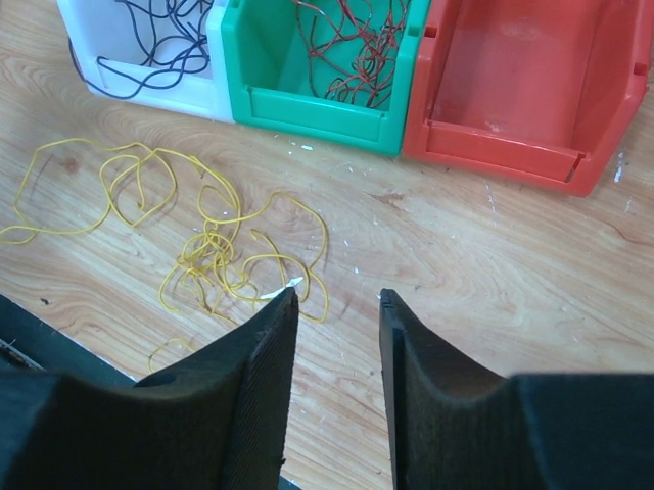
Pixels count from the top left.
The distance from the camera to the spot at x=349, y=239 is 31 cm.
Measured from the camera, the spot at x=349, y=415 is 29 cm away.
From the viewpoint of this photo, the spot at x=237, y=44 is 27 cm away.
